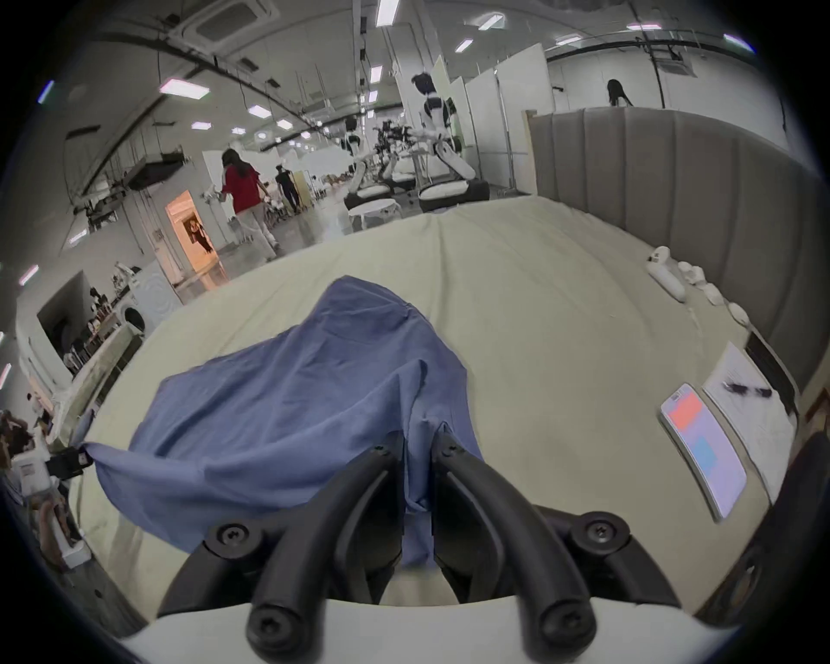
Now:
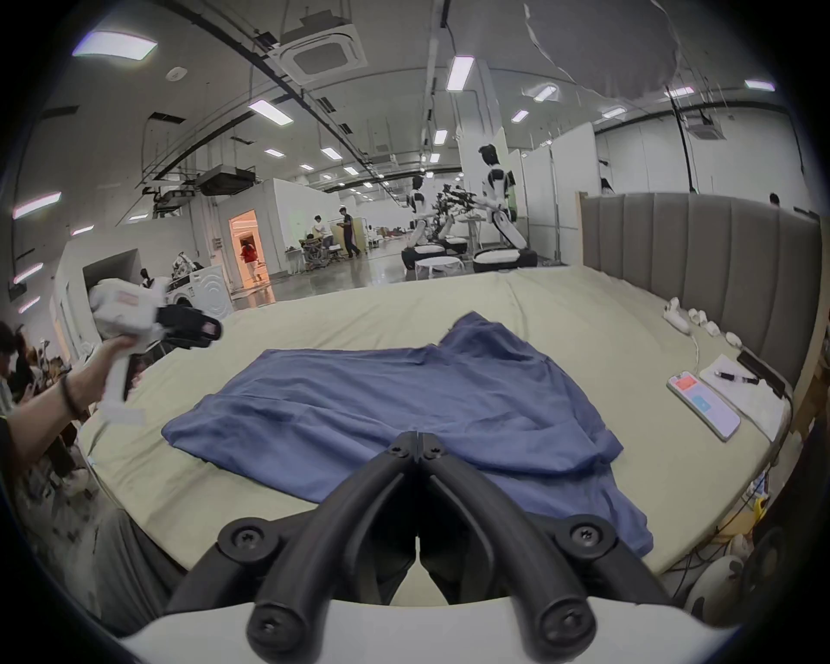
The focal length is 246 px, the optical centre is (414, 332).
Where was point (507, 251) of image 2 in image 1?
[454, 183]
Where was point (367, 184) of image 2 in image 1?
[305, 135]
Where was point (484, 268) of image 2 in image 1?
[430, 205]
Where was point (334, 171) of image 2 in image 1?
[268, 128]
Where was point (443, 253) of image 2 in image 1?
[387, 194]
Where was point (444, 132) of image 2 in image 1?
[379, 69]
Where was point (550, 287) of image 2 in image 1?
[490, 225]
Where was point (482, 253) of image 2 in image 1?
[428, 189]
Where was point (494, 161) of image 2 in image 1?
[430, 89]
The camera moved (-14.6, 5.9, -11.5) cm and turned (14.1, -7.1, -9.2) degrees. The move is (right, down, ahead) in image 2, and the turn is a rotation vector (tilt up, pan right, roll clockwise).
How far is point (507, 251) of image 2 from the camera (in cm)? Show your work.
Match in image 1: (454, 183)
Lens distortion: too large to triangulate
Depth by eye ≈ 243.7 cm
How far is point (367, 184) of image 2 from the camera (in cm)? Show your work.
Match in image 1: (305, 135)
Lens distortion: too large to triangulate
Depth by eye ≈ 708.3 cm
